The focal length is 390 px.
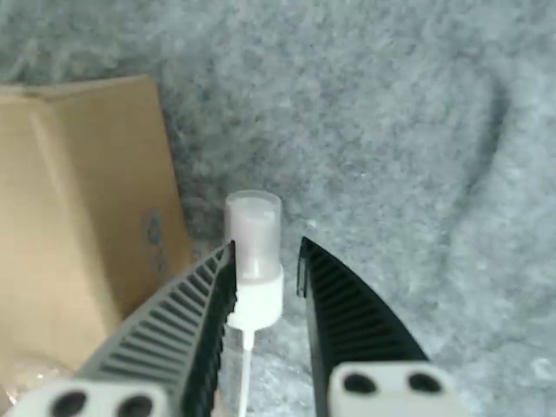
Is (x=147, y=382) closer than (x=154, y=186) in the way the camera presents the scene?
Yes

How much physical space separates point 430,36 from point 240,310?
0.105 metres

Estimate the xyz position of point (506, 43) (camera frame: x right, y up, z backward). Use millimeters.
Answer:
(67, 49, -114)

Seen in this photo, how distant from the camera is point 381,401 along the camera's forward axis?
0.229 feet

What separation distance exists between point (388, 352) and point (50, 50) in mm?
131

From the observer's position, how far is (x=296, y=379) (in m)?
0.176

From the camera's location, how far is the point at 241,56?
119 mm

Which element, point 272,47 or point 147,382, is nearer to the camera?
point 147,382

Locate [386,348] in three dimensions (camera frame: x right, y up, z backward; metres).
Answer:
(0.024, -0.030, -0.087)

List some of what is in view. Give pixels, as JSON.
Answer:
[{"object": "cardboard box", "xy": [78, 217]}]

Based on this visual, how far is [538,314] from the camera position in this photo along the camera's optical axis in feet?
0.476

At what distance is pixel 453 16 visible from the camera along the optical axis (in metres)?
0.111

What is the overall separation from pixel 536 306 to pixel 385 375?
0.101 metres

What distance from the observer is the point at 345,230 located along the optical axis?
0.461 ft

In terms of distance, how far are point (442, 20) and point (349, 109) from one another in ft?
0.115

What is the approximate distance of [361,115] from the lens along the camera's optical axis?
125mm

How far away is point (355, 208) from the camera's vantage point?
5.39 inches
